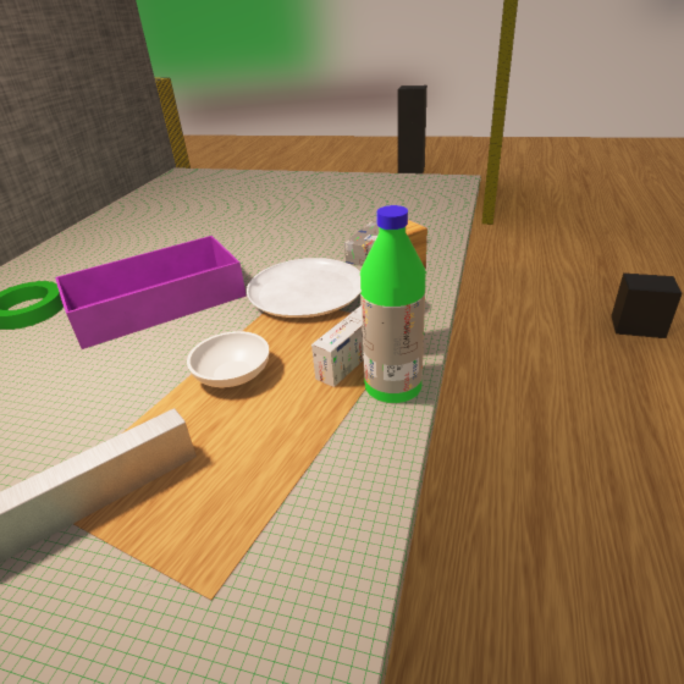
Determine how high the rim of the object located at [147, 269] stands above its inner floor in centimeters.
5.7 cm
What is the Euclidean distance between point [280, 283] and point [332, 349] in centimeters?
27.9 cm
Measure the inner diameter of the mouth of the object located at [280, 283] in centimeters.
17.8 cm
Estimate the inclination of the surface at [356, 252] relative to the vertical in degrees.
0°
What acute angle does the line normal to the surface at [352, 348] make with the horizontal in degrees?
0°
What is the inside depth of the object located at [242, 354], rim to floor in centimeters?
2.8 cm
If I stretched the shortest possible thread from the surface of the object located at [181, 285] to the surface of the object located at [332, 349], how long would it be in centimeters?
22.7 cm
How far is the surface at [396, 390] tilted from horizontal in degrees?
90°
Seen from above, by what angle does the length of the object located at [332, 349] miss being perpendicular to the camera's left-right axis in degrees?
39°
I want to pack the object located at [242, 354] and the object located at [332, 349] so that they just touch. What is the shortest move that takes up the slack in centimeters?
5.8 cm
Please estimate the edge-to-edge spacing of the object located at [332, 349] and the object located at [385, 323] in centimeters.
2.3 cm
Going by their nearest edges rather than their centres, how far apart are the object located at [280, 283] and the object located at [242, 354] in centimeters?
7.3 cm
